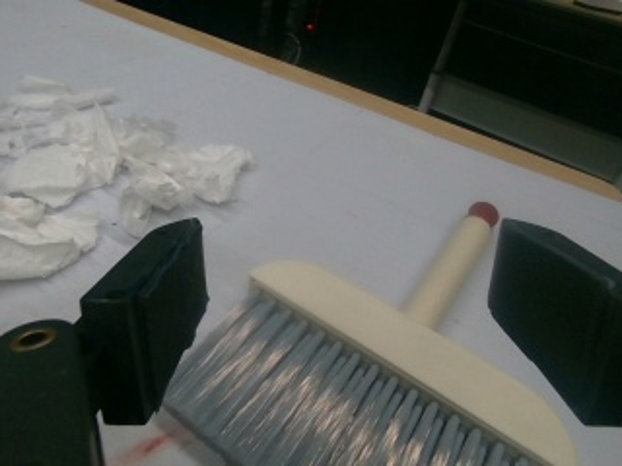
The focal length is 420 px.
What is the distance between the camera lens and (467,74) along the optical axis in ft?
4.948

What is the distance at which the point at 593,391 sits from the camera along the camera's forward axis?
0.233 ft

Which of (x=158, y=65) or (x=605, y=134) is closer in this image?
(x=158, y=65)

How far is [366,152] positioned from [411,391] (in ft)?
0.791

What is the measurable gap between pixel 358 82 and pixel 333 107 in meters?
1.465

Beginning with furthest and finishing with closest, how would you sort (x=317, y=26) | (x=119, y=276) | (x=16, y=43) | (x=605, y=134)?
(x=317, y=26)
(x=605, y=134)
(x=16, y=43)
(x=119, y=276)

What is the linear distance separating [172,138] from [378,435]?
27.0 cm

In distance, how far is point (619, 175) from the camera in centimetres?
142.0

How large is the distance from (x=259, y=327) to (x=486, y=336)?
5.10 inches

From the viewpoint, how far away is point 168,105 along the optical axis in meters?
0.380

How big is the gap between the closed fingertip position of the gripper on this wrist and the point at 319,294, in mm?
100

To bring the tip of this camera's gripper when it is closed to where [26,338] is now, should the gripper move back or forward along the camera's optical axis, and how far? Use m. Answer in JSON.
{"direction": "back", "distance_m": 0.047}

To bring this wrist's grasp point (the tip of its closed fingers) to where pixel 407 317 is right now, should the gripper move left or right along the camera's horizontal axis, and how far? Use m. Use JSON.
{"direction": "right", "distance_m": 0.037}

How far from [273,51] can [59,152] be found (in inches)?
66.45

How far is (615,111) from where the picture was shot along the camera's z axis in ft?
4.400

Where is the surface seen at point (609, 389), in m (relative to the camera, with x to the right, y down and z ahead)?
(0.050, 0.026, 0.070)

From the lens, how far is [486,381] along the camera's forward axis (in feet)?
0.606

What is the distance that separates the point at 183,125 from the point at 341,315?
9.33 inches

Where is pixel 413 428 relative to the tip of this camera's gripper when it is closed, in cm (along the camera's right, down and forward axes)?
(3.2, 7.1, 5.8)

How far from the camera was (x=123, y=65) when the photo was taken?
42.8 centimetres

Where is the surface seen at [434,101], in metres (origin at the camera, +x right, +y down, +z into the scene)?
(0.474, -0.503, 1.613)

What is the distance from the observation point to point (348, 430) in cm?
16.6

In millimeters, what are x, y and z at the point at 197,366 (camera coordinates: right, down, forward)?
(-47, 56, 176)

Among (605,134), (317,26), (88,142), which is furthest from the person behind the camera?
(317,26)

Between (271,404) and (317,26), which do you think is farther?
(317,26)

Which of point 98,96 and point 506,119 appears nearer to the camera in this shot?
point 98,96

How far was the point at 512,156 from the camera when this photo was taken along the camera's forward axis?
463mm
